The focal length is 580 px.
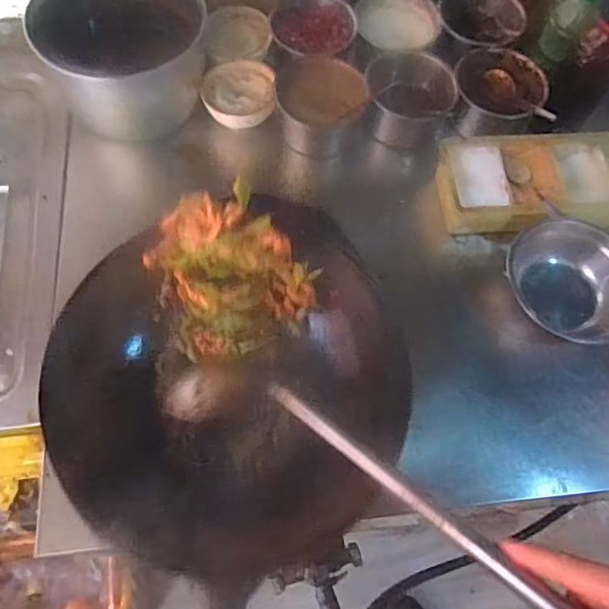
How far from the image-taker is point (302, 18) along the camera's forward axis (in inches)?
33.96

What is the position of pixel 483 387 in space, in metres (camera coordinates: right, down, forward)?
(0.218, 0.100, 0.712)

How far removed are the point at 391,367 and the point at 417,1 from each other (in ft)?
1.985

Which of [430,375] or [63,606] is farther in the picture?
[63,606]

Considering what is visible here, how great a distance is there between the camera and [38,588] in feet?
3.416

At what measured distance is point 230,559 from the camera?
51.4 cm

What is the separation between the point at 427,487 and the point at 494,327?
8.46 inches

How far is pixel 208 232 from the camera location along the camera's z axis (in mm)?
499

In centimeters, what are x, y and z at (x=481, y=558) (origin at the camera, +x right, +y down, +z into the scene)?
(12.5, 17.9, 41.8)

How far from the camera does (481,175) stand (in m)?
0.758

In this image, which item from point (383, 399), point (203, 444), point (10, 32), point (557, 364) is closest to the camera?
point (383, 399)

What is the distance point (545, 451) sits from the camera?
0.687 metres

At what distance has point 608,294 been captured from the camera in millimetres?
742

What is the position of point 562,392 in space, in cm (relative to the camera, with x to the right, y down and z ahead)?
(30.7, 10.5, 69.6)

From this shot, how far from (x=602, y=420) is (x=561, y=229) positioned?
23.2cm

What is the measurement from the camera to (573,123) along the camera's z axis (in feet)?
2.831

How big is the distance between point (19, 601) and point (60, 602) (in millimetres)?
80

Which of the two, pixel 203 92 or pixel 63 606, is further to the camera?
pixel 63 606

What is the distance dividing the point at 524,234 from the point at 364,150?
282 millimetres

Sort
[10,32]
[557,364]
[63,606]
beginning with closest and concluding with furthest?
[557,364]
[10,32]
[63,606]

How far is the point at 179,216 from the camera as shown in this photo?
504 mm

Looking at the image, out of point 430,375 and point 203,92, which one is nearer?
point 430,375

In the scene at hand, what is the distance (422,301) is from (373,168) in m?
0.268
